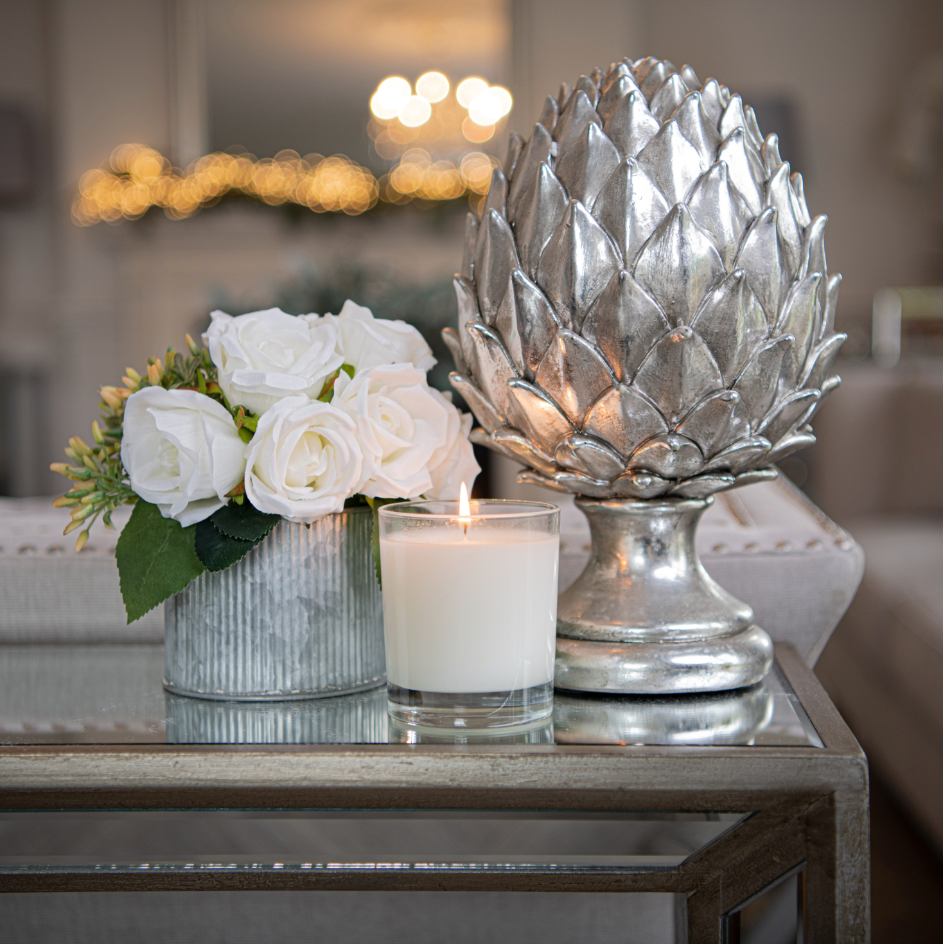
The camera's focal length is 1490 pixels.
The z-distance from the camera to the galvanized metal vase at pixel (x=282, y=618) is 0.671 m.
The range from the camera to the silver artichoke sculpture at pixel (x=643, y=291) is 0.627 m.
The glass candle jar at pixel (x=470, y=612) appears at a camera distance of 0.625 m.
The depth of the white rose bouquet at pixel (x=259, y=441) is 0.633 m.
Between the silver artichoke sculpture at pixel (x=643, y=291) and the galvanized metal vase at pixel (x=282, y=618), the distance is 0.217 m.
